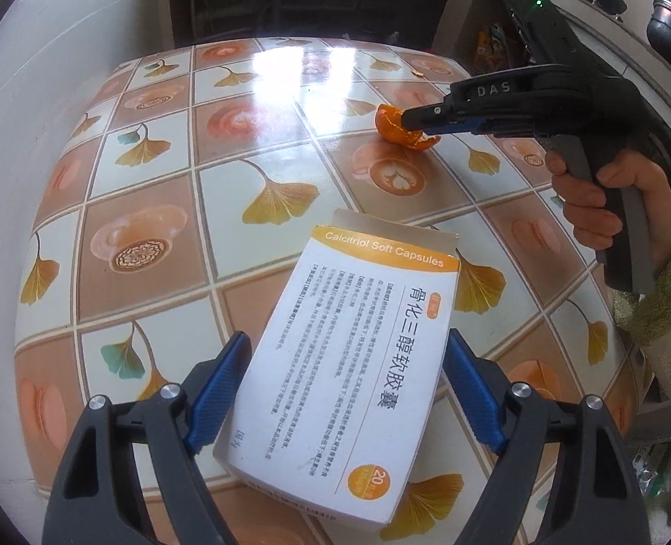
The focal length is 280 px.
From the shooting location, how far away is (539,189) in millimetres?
234

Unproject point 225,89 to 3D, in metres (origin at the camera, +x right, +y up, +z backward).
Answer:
(-0.121, 0.196, -0.242)

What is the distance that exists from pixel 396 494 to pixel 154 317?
0.479ft

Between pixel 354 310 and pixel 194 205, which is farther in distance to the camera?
pixel 194 205

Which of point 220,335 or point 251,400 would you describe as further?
point 220,335

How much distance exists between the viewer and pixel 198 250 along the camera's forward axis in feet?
0.519

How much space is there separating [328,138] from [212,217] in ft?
0.379

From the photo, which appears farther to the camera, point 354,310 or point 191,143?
point 191,143

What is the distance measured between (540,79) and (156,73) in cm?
43.2

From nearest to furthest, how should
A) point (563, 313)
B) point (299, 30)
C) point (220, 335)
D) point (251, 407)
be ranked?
point (251, 407) → point (220, 335) → point (563, 313) → point (299, 30)

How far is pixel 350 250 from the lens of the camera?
13.0cm

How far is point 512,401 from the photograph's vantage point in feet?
0.214

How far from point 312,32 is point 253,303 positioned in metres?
1.480

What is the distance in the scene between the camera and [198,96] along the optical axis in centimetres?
23.3

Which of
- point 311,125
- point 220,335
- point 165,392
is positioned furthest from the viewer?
point 311,125

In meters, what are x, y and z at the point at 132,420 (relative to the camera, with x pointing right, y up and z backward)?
(-0.058, -0.042, -0.057)

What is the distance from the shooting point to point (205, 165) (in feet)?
0.620

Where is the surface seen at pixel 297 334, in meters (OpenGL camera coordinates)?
(-0.015, -0.024, -0.108)

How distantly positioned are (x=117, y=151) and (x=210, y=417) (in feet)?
0.817

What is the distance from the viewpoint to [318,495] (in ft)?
0.236

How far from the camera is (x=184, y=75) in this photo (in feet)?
0.839

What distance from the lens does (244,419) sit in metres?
0.088

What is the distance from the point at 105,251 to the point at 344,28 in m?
1.413
